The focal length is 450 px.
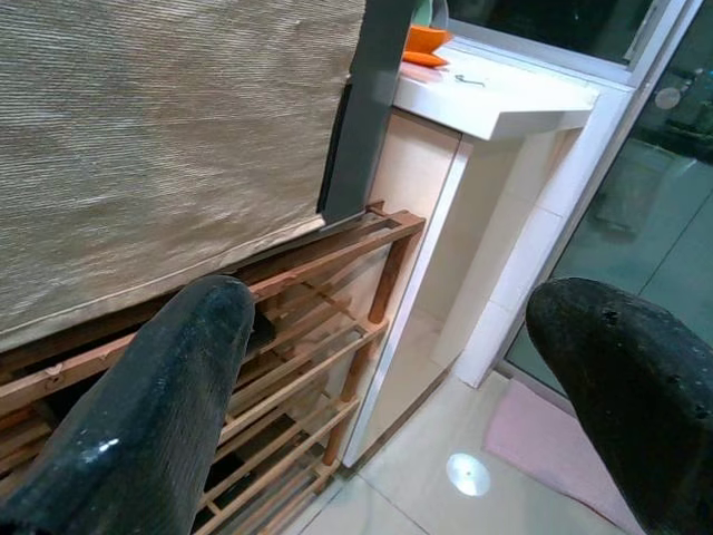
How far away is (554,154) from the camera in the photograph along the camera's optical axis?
2.999 ft

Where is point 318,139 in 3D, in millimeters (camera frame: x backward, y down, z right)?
(-381, -105, -32)

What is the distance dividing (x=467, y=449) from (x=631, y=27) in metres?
0.955

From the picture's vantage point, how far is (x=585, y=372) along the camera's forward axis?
8.3 centimetres

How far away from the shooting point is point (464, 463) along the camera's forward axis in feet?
3.277

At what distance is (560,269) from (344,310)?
2.482 ft

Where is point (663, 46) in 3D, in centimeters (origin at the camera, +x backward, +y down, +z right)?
(-87.3, -42.6, 60.3)

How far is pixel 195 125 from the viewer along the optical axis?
0.273 m

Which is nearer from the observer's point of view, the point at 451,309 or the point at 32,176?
the point at 32,176

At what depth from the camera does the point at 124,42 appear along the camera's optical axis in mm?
221

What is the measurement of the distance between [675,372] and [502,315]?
108.7 centimetres

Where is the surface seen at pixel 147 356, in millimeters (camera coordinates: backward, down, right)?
(-66, 14, -31)

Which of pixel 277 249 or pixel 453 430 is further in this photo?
pixel 453 430

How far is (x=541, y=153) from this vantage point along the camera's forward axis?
84.5 centimetres

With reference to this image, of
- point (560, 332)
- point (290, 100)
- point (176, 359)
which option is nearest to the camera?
point (176, 359)

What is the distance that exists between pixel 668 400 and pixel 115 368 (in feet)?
0.262

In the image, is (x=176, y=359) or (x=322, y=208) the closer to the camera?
(x=176, y=359)

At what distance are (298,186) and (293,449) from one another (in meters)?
0.492

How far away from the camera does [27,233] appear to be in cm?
22.7

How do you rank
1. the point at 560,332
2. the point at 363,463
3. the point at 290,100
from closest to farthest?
the point at 560,332 < the point at 290,100 < the point at 363,463

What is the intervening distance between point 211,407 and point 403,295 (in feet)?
2.019

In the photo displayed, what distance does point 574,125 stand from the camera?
855 millimetres

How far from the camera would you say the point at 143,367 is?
6.3 cm
